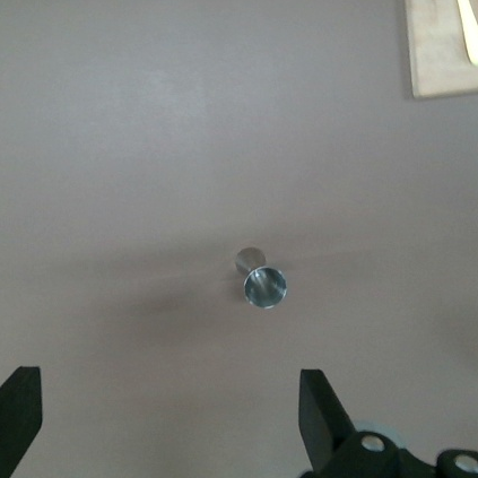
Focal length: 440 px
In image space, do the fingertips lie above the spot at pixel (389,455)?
yes
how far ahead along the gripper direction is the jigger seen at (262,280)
33.4 cm
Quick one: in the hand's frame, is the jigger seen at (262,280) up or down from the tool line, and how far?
4.7 cm down
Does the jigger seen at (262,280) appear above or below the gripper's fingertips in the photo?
above
